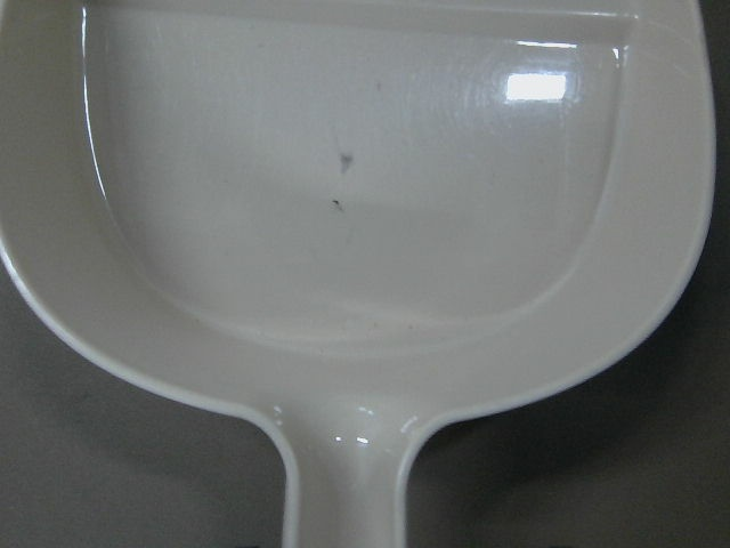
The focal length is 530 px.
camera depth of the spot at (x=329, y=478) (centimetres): 17.9
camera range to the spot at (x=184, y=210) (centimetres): 19.9
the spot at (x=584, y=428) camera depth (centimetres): 20.0
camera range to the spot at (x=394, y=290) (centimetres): 19.9
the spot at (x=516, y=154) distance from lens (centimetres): 20.6
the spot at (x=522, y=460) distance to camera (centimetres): 19.7
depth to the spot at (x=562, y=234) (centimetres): 20.4
